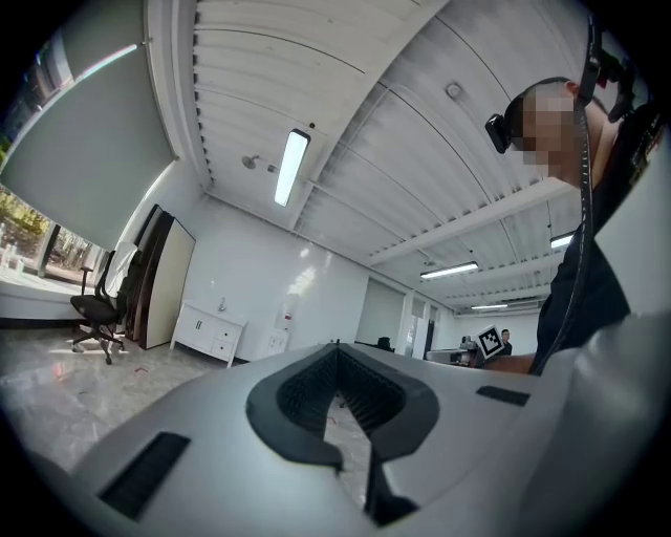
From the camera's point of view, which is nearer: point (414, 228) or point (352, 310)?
Point (414, 228).

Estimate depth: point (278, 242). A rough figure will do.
Approximately 3.1 m.

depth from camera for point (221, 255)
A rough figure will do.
Approximately 2.5 m.

